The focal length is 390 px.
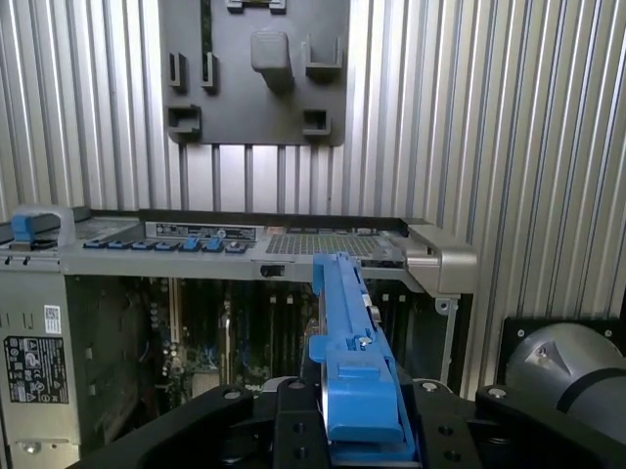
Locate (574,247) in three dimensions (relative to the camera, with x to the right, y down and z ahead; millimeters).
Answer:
(339, 10, 495)

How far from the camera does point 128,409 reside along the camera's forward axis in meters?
0.459

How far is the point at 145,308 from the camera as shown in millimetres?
474

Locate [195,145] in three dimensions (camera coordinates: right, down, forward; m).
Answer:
(-0.138, -0.112, 0.456)

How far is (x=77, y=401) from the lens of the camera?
34.5 centimetres

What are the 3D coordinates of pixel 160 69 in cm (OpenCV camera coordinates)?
(-17.4, -19.5, 44.0)

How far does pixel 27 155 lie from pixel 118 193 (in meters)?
0.112

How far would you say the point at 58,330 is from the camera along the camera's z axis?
0.328m

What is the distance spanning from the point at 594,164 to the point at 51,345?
62.1cm

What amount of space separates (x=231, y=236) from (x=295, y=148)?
0.130 meters

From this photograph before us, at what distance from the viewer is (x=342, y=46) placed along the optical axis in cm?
43.5

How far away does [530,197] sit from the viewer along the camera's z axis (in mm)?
481

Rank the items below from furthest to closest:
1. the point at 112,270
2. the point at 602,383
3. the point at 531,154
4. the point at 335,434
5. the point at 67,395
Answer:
1. the point at 531,154
2. the point at 602,383
3. the point at 67,395
4. the point at 112,270
5. the point at 335,434

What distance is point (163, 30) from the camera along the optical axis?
43.0cm

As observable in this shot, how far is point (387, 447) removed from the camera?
10.1cm

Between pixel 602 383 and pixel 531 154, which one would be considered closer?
pixel 602 383

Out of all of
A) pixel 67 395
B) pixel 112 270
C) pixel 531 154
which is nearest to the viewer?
pixel 112 270

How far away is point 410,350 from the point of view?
489mm

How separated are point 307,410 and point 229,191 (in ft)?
1.293

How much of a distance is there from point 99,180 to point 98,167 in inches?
0.59

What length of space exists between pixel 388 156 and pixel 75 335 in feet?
1.230

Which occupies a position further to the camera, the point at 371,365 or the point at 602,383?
the point at 602,383
